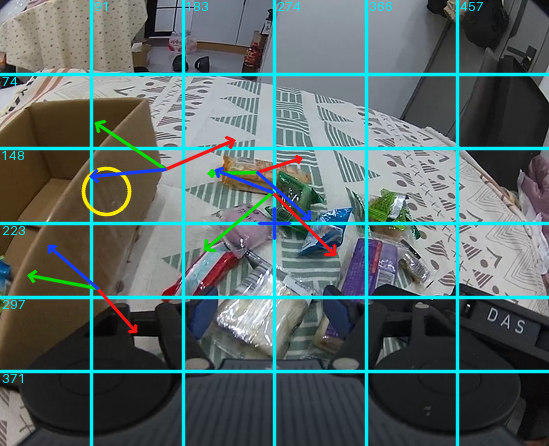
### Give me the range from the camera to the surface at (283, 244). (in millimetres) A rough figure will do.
227

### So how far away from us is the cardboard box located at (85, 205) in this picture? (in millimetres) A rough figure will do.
104

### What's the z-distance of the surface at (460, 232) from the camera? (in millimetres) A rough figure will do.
303

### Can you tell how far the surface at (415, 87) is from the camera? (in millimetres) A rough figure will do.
1221

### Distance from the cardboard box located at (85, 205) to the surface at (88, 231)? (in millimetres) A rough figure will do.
14

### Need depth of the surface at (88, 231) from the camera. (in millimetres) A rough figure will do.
109

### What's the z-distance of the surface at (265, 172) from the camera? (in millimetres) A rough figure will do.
251

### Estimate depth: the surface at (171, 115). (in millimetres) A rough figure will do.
332

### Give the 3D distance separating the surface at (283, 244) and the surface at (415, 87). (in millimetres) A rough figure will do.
1599

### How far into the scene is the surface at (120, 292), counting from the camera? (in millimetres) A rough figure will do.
161

